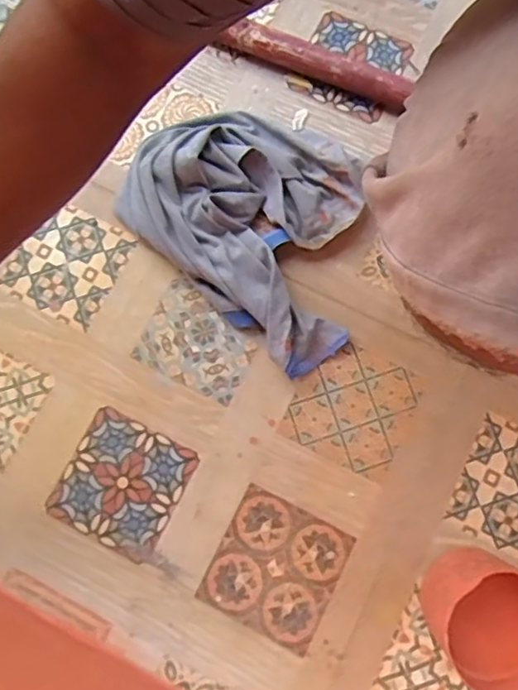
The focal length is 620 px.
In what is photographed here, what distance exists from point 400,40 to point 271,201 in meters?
0.249

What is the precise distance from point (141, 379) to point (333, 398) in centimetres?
18.8

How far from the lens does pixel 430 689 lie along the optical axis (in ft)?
1.862

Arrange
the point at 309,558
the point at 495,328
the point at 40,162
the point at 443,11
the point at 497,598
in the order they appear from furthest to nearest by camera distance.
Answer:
the point at 443,11 → the point at 309,558 → the point at 497,598 → the point at 40,162 → the point at 495,328

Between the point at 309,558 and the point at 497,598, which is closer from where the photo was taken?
the point at 497,598

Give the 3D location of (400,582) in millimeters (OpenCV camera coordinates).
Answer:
(130, 212, 583)

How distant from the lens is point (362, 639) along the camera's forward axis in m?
0.578

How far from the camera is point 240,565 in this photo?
0.595m

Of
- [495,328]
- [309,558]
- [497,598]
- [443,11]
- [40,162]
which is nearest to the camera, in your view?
[495,328]

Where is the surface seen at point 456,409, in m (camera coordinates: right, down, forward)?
(0.191, 0.061, 0.601)

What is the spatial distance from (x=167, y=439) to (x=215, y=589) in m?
0.141

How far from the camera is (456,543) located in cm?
58.3

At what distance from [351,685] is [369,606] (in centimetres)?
6.5

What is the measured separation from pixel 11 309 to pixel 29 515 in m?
0.200

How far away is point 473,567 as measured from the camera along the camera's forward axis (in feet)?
1.595

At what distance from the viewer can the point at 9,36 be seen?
340 millimetres

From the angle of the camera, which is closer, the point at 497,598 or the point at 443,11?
the point at 497,598

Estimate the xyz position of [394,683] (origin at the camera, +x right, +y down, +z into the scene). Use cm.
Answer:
(12.0, 29.3, 57.1)

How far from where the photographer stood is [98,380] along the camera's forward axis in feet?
2.062

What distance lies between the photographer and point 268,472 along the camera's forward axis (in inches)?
23.88

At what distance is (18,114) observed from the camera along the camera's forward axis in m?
0.358

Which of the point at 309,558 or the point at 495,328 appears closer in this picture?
the point at 495,328

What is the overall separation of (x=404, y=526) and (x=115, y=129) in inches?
16.86
